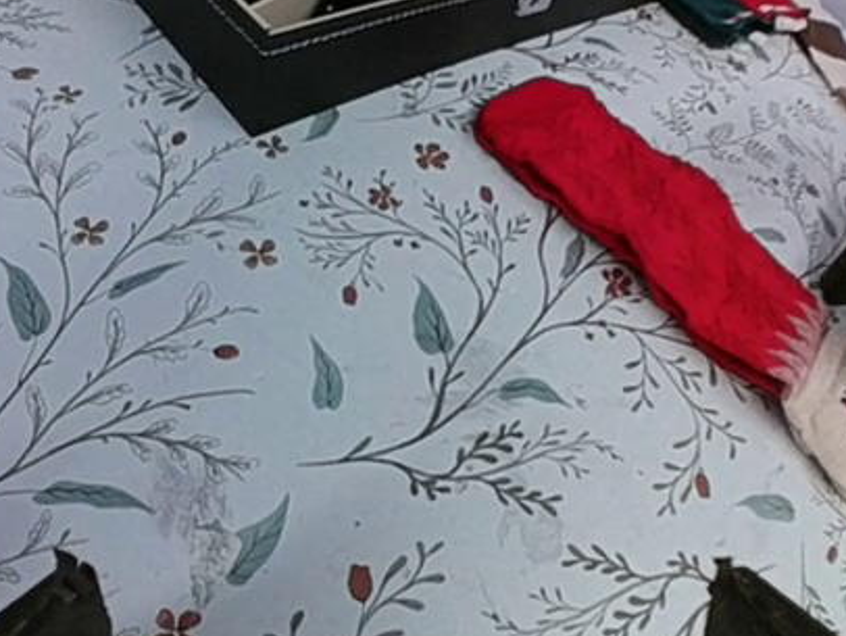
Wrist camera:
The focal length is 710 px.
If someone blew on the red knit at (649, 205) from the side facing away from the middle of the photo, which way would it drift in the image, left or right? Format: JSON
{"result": "left"}
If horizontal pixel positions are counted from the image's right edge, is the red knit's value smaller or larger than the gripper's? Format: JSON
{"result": "smaller"}
